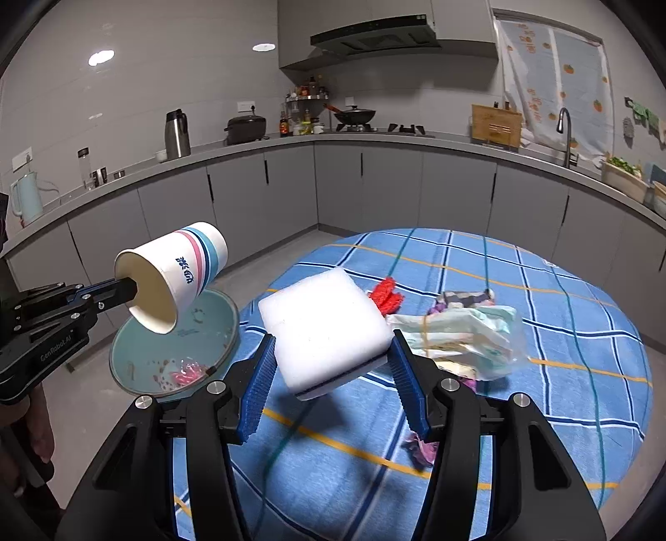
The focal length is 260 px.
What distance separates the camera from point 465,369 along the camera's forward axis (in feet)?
0.664

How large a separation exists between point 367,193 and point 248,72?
1.458m

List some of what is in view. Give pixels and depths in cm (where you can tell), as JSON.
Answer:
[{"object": "blue checked table", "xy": [570, 399]}, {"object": "purple scrap", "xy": [421, 450], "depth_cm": 14.5}, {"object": "red scrap", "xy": [387, 296], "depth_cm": 30.1}, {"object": "white sponge block", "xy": [327, 329], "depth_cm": 11.9}, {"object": "crumpled plastic wrapper", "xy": [462, 333], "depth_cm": 20.1}, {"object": "bin", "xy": [175, 346], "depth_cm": 41.1}]

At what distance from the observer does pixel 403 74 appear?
150.8 cm

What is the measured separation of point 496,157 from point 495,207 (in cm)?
27.1

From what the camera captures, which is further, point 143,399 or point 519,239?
point 519,239

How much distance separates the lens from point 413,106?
63.40 inches

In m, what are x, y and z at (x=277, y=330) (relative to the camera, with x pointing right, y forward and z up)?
(-0.026, 0.123, -0.028)

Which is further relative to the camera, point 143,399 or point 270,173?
point 270,173

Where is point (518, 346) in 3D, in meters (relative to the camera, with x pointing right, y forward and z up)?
(0.166, 0.174, -0.065)

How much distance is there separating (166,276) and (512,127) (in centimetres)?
190.5

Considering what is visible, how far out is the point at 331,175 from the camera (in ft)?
5.740

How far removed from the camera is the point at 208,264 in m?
0.187

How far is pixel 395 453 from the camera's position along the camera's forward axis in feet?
0.531

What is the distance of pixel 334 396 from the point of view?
8.40 inches

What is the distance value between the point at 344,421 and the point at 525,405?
0.545 feet

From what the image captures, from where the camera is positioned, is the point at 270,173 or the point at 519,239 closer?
the point at 519,239

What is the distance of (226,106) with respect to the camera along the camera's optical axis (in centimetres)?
157.8
